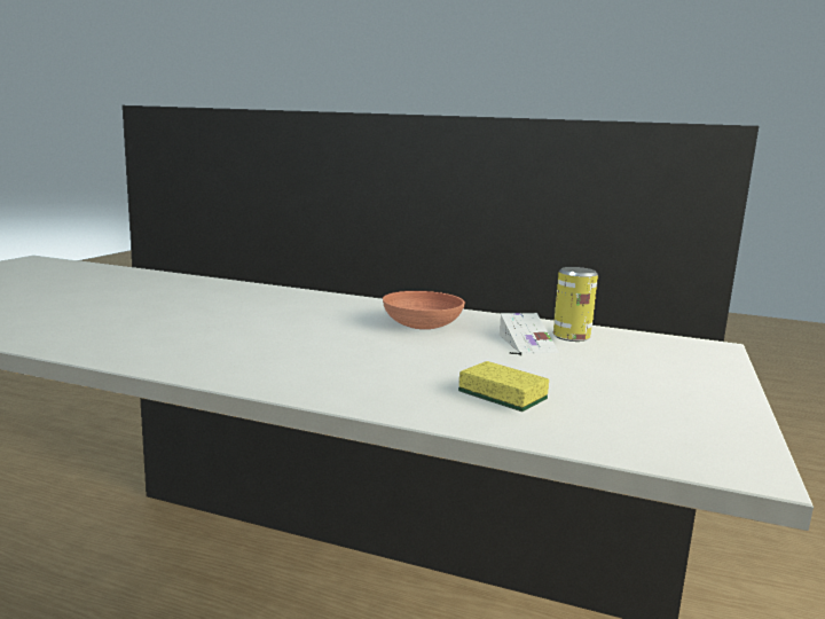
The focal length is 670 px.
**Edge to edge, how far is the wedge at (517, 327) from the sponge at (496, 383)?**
14.7 centimeters.

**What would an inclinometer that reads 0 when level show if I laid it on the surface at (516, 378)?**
0 degrees.

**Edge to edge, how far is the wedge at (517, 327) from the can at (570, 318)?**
2.8 centimeters.

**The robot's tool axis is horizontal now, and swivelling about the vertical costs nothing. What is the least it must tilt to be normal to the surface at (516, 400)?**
2 degrees.

